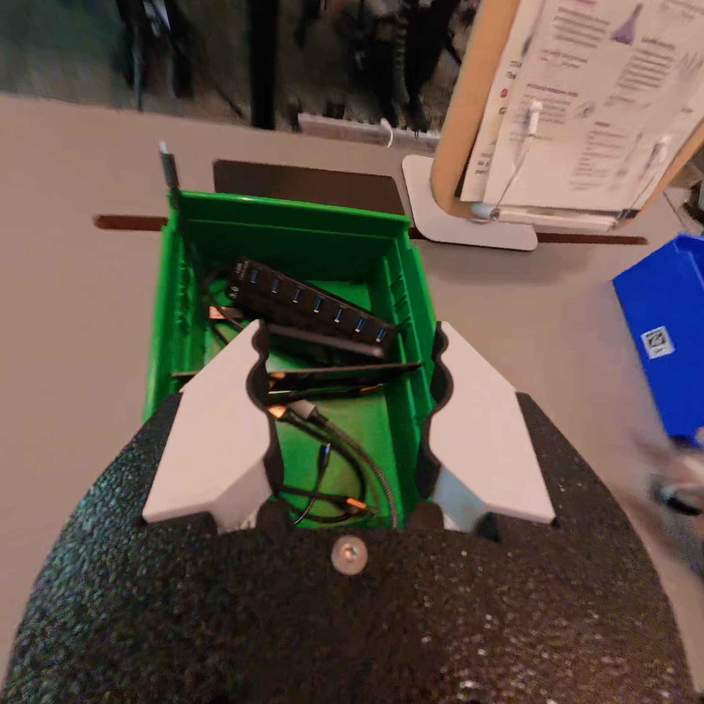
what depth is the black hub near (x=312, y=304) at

28.5 centimeters

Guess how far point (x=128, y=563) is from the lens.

5.2 centimeters

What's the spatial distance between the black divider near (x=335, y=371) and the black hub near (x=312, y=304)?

7.9 centimeters

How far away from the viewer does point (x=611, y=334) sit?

47.0 centimeters

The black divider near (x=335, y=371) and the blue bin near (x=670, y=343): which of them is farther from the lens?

the blue bin

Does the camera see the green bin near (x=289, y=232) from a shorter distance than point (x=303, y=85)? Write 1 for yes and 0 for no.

1

